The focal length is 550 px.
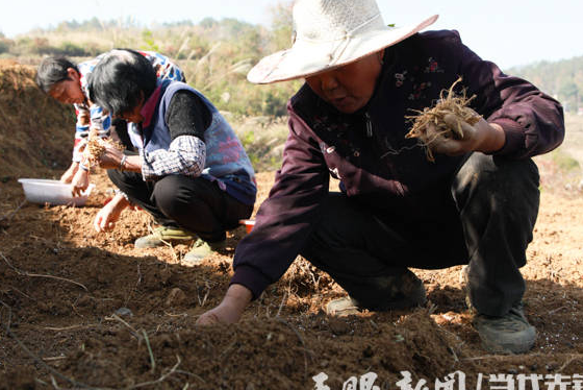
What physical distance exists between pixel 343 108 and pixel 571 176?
6992 millimetres

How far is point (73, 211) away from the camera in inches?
160

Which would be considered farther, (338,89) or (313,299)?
(313,299)

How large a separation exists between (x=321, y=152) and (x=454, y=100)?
0.61m

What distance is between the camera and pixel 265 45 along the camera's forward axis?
14355 millimetres

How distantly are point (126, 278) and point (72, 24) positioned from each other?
113 feet

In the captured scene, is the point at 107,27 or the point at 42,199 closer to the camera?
the point at 42,199

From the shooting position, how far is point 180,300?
2.43m

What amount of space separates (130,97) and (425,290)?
5.37 ft

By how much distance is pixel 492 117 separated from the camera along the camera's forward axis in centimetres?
173

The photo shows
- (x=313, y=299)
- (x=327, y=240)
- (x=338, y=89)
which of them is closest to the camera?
(x=338, y=89)

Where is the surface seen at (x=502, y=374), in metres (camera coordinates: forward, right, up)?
(1.55, 0.57, -0.49)

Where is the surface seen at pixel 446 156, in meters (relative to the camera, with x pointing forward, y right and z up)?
(1.98, 0.55, 0.14)

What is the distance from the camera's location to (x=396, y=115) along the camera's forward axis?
1.88 m

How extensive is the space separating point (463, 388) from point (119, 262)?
1.84 metres

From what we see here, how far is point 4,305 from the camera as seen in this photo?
2.20m

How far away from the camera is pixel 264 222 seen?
6.19 feet

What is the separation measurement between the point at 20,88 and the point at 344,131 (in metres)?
6.32

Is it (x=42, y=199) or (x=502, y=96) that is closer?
(x=502, y=96)

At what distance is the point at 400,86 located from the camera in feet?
6.17

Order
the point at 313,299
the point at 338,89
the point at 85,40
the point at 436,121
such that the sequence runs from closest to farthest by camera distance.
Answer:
the point at 436,121 < the point at 338,89 < the point at 313,299 < the point at 85,40

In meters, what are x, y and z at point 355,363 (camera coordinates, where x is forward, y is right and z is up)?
(1.41, 0.16, -0.42)

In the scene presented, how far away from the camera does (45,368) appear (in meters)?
1.44
